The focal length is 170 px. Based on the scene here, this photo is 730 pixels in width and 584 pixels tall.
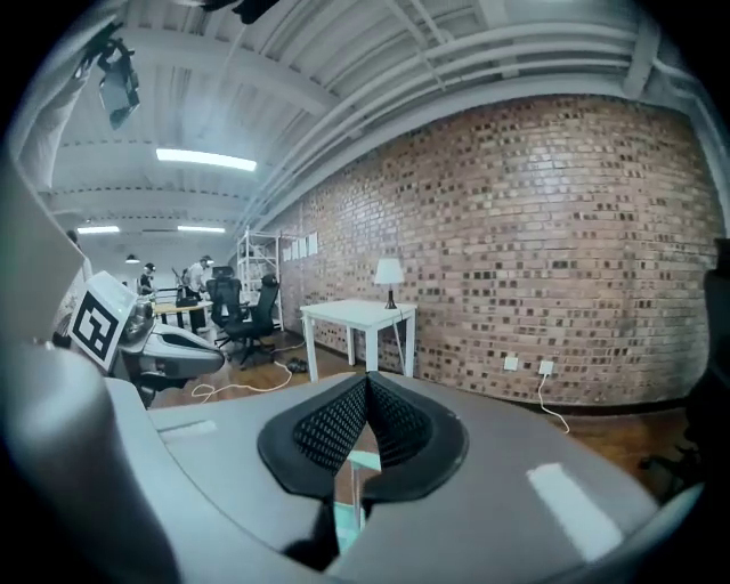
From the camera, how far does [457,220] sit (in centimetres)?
112.2

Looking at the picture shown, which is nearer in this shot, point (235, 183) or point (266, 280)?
point (266, 280)

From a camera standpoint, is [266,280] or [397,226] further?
[266,280]

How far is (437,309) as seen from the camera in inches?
50.21

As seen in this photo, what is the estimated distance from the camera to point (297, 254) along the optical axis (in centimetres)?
263.0

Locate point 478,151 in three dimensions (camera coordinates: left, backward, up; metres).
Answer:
(-0.819, -0.937, 1.015)

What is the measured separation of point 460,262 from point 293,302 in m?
2.582

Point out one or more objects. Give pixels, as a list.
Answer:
- dustpan [346,528]

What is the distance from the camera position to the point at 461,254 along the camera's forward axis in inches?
44.54

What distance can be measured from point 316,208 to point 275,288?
1227mm

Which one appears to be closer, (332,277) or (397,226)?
(397,226)

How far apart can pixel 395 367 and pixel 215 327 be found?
125.55 inches

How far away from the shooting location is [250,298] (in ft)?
8.890

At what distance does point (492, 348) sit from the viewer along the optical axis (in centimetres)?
101.7

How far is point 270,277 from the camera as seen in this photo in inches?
84.79

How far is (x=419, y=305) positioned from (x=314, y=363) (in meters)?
1.080

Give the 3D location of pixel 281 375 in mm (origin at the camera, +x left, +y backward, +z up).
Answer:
(920, -1592, -933)

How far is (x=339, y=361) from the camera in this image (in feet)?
6.442
